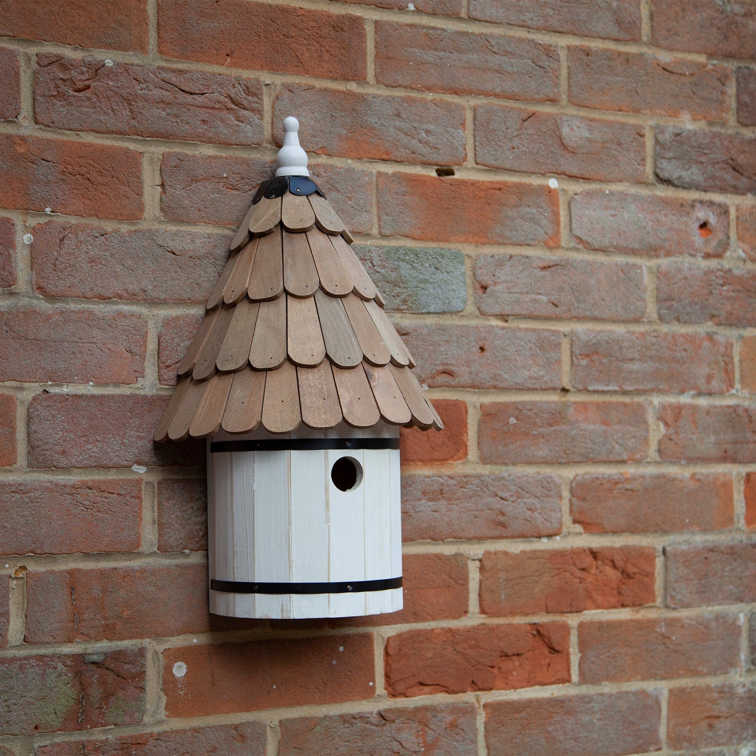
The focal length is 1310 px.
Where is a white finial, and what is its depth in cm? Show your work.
Location: (291, 152)
Edge pixels: (290, 116), (292, 175)
Size in the image = √((292 − 290)² + (175 − 116)²) = 59 px
Physical size ≈ 5.4 cm
Depth = focal length × physical size / size in the image = 1310 × 5.4 / 59 = 119.9 cm
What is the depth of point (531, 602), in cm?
127.6
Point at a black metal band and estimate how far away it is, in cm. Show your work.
Location: (305, 586)
Edge pixels: (211, 588), (400, 585)
Size in the image = √((400 − 211)² + (588 − 585)²) = 189 px
Physical size ≈ 16.0 cm
Depth = focal length × physical size / size in the image = 1310 × 16.0 / 189 = 110.9 cm
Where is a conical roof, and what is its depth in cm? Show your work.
Location: (293, 332)
Edge pixels: (287, 432), (305, 169)
Size in the image = √((305 − 287)² + (432 − 169)²) = 264 px
Physical size ≈ 22.7 cm
Depth = focal length × physical size / size in the image = 1310 × 22.7 / 264 = 112.6 cm
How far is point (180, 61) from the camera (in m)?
1.208
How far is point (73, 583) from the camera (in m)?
1.148
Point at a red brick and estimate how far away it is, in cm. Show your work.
Location: (147, 102)
Edge pixels: (34, 88), (261, 113)
Size in the image = √((261 − 34)² + (113 − 88)²) = 228 px
Physical size ≈ 20.9 cm
Depth = focal length × physical size / size in the image = 1310 × 20.9 / 228 = 120.1 cm
